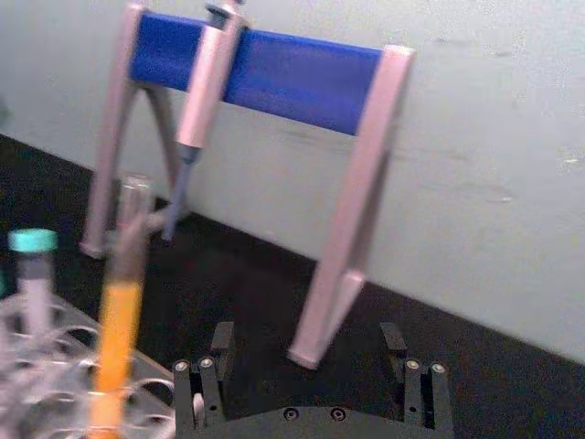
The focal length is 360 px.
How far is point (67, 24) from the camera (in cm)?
56.1
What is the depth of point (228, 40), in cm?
30.3
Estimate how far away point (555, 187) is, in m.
0.35
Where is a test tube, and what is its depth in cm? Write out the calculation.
Position in the image: (35, 244)
Edges: (32, 229), (32, 336)
Span in the image = 336 - 229 = 107 px
Real span: about 7.2 cm
Depth = focal length * real span / span in the image = 360 * 7.2 / 107 = 24.2 cm
